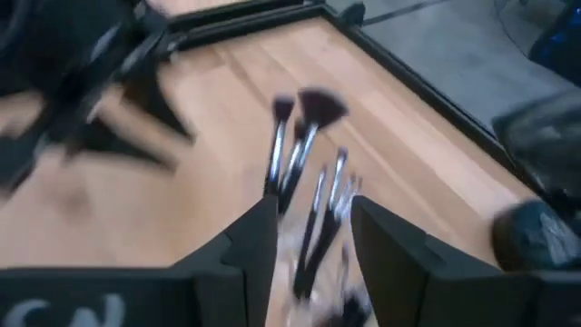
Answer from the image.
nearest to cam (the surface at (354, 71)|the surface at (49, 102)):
the surface at (49, 102)
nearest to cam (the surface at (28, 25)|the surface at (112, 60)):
the surface at (28, 25)
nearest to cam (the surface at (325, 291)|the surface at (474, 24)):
the surface at (325, 291)
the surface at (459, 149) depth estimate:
44 cm
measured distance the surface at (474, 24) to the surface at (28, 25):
317 cm
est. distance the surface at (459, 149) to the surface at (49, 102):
48 cm
